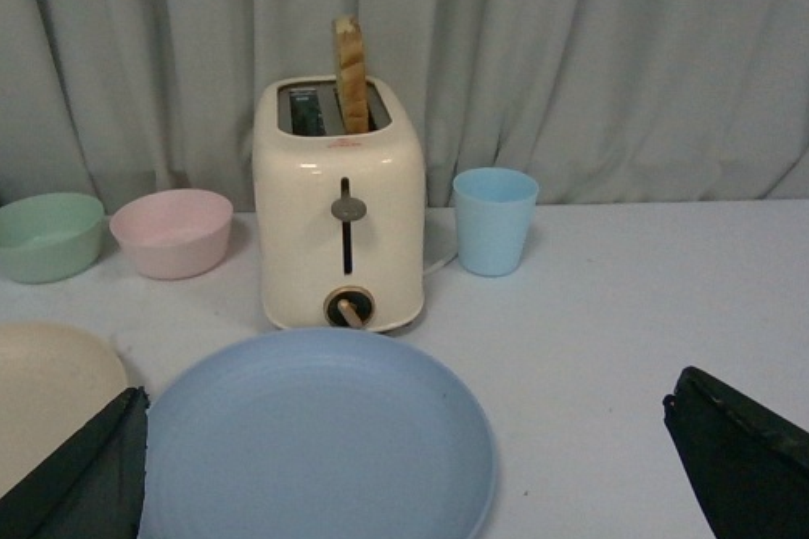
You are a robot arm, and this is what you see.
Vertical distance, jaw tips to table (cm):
26.1
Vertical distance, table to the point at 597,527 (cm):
0.0
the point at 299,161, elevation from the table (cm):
15.5
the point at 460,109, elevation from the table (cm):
11.9
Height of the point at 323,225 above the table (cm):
11.1
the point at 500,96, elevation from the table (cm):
13.4
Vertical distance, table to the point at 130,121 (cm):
11.8
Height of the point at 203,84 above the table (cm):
15.6
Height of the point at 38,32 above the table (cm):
20.8
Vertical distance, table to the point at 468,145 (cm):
8.3
